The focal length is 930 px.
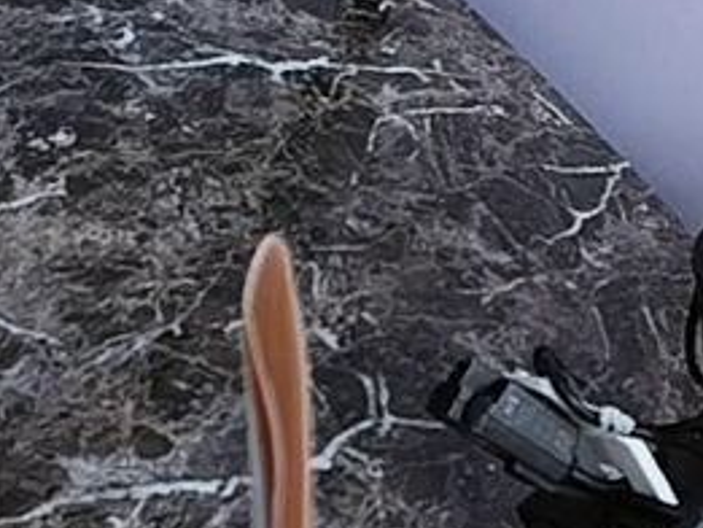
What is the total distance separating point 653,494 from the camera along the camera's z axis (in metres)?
0.322

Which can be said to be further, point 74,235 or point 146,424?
point 74,235

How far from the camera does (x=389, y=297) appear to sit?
479mm

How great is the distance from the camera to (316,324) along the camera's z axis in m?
0.441

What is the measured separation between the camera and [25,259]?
1.257ft

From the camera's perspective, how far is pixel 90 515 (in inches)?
12.62

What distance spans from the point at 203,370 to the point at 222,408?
19 millimetres

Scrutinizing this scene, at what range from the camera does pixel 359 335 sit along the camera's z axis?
45.1cm

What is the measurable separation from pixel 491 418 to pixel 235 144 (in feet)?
0.825

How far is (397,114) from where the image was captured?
1.972 ft

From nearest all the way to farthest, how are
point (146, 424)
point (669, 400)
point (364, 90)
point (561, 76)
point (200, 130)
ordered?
point (146, 424) < point (200, 130) < point (669, 400) < point (364, 90) < point (561, 76)

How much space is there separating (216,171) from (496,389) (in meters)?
0.224

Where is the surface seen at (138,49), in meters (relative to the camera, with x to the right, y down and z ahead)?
(-0.123, -0.126, 0.520)

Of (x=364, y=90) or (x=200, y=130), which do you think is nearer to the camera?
(x=200, y=130)

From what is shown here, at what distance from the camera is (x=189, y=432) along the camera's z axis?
36.7cm

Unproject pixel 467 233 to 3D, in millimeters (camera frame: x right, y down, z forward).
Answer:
(69, -19, 551)

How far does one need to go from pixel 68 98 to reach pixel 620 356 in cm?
35.2
